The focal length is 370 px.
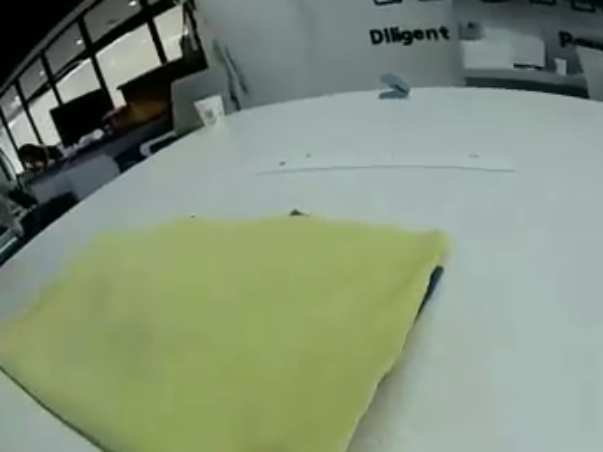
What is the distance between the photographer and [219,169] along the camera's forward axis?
54.6 centimetres

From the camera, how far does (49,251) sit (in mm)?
473

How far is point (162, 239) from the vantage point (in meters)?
0.330

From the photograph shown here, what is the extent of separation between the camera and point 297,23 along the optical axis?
7.550 ft

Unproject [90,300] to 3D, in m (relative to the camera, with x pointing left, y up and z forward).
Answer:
(0.174, -0.054, 0.265)

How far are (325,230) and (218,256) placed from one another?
0.267 feet

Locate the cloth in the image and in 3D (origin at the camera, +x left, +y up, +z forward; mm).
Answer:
(223,335), at (42, -58, 189)

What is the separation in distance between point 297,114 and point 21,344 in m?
0.720

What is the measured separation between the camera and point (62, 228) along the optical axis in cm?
55.9

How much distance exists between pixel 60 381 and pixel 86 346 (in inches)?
1.27

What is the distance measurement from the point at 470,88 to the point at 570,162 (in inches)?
22.41

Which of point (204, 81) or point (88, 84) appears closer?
point (204, 81)

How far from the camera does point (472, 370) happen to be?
150 mm

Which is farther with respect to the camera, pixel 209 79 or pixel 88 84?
pixel 88 84

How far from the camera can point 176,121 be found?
2.242 metres

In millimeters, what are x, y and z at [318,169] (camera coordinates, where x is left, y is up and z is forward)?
(-20, 68, 439)

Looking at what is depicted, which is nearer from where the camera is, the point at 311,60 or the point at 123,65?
the point at 311,60

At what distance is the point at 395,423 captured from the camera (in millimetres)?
135
